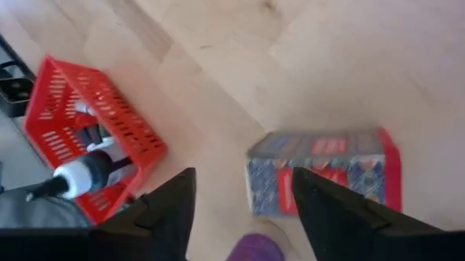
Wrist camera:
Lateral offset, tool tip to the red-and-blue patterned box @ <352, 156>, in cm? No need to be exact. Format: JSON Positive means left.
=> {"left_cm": -6}
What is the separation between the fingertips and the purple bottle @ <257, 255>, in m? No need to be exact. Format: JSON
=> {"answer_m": 0.11}
